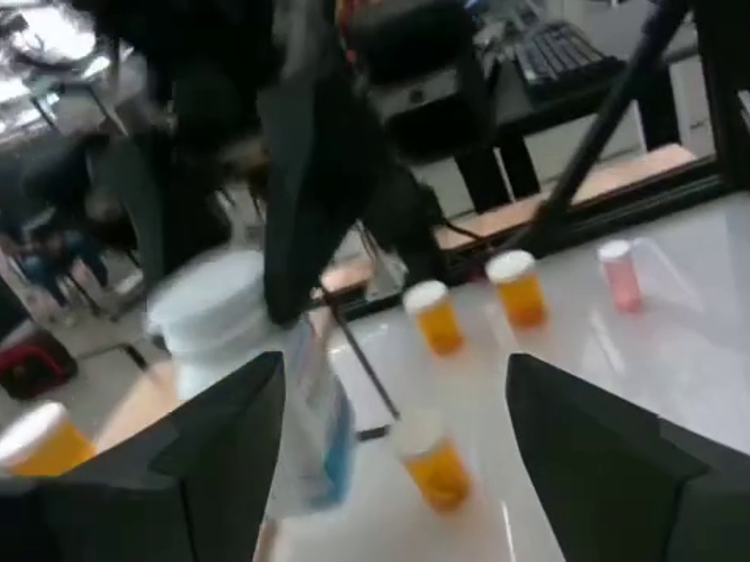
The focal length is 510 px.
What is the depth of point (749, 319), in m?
0.404
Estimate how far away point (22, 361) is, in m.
3.410
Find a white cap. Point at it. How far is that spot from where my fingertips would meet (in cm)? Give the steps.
Where the fingertips would meet: pixel (398, 374), depth: about 11.0 cm
White cap: pixel (511, 264), depth: about 50.2 cm
Ahead = object depth - fingertip depth = 50.2 - 11.0 = 39.2 cm
Right of the fingertips: about 14.9 cm
Down from the fingertips: about -4.0 cm
Straight-line distance = sqrt(ahead^2 + right^2 + down^2) = sqrt(39.2^2 + 14.9^2 + (-4.0)^2) = 42.1 cm
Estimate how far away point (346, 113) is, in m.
0.167
